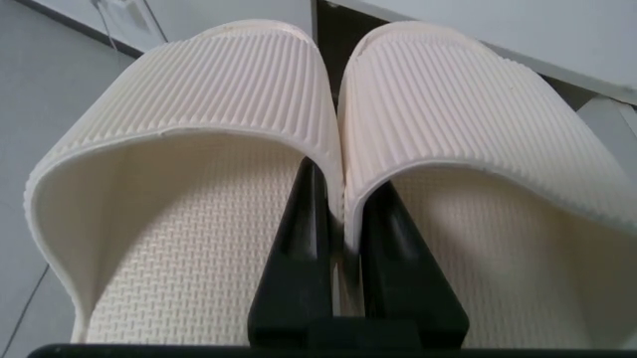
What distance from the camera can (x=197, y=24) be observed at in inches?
29.98

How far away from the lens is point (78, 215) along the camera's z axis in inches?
6.96
